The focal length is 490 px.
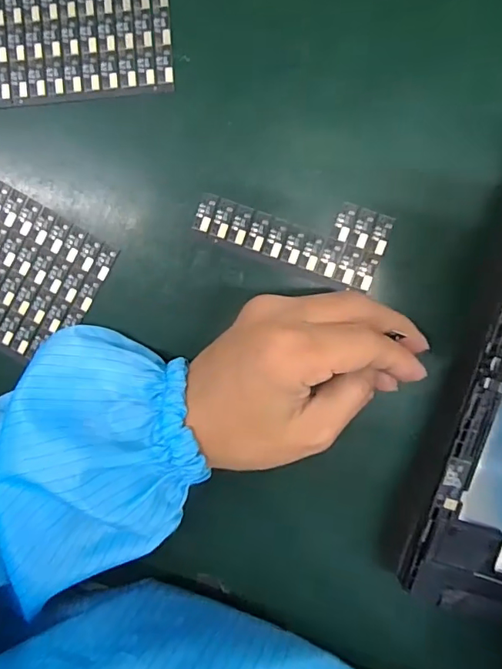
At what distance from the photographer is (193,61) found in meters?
0.254

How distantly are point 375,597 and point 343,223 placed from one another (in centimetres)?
22.2

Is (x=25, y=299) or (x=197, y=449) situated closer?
(x=197, y=449)

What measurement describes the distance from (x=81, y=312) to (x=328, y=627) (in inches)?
9.04

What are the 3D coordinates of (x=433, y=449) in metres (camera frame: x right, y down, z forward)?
(0.094, 0.059, 0.277)

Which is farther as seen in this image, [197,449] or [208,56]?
[208,56]

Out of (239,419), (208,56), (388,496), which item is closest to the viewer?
(239,419)

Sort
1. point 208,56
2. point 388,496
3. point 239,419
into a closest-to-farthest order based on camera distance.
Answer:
point 239,419 < point 208,56 < point 388,496

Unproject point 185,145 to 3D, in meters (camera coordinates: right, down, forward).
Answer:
(-0.036, -0.104, 0.260)

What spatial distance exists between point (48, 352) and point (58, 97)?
0.467 feet

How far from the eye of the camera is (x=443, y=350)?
28.5cm

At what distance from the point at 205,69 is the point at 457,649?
14.01 inches

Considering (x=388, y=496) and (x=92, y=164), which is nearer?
(x=92, y=164)

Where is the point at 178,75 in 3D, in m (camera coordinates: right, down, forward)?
(-0.040, -0.141, 0.255)

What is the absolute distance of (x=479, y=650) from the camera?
313 mm

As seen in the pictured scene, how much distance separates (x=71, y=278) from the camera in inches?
10.57

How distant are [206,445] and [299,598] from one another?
0.460ft

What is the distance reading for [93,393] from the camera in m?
0.232

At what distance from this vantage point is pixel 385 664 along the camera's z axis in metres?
0.307

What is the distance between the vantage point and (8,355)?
27.2cm

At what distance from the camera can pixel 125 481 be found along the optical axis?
0.728 feet

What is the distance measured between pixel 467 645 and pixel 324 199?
0.267 metres

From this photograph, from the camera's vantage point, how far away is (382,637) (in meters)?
0.312
